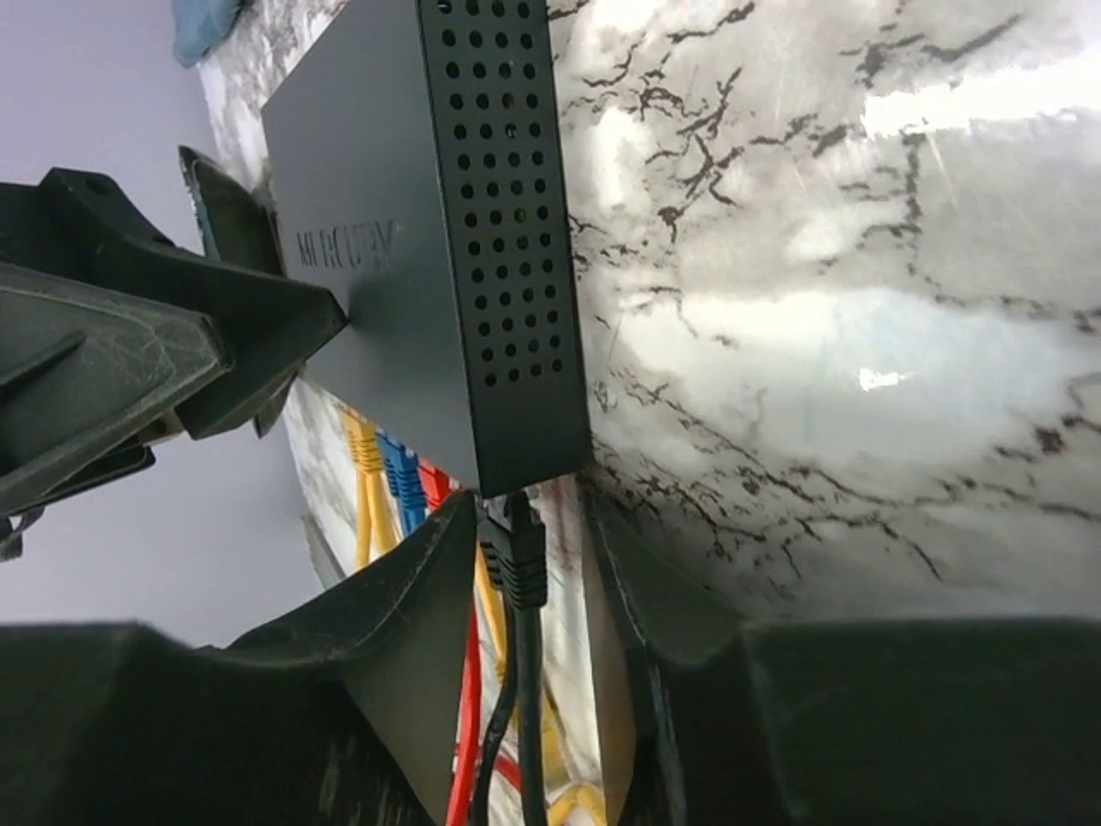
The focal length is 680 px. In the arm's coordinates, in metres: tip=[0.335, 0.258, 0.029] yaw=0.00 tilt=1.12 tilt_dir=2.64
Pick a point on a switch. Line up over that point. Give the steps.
Switch: pixel (429, 207)
Going straight down, the gripper lands at: (527, 505)
Gap right in the picture ≈ -0.008 m
Gap up in the picture ≈ 0.064 m
Picture right, in the arm's axes = (cos(yaw), sin(yaw)) = (cos(0.00), sin(0.00)) = (1.000, 0.000)
Picture up, in the arm's axes = (-sin(yaw), cos(yaw)) = (0.000, 1.000)
Move = gap right × picture right + gap up × picture up = -0.008 × (1.000, 0.000) + 0.064 × (0.000, 1.000) = (-0.008, 0.064) m
New position = tip + move = (0.335, 0.258) + (-0.008, 0.064) = (0.327, 0.322) m
Length of the move = √((-0.008)² + 0.064²) = 0.064 m
Lined up to begin with (within 0.02 m)? 0.064 ≥ 0.02, so no
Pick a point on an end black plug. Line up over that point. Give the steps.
End black plug: pixel (516, 560)
Going straight down, the gripper lands at: (527, 505)
Gap right in the picture ≈ 0.001 m
Gap up in the picture ≈ -0.012 m
Picture right, in the arm's axes = (cos(yaw), sin(yaw)) = (cos(0.00), sin(0.00)) = (1.000, 0.000)
Picture up, in the arm's axes = (-sin(yaw), cos(yaw)) = (0.000, 1.000)
Move = gap right × picture right + gap up × picture up = 0.001 × (1.000, 0.000) + (-0.012) × (0.000, 1.000) = (0.001, -0.012) m
New position = tip + move = (0.335, 0.258) + (0.001, -0.012) = (0.336, 0.246) m
Length of the move = √(0.001² + (-0.012)²) = 0.012 m
Lined up to begin with (within 0.02 m)? 0.012 < 0.02, so yes
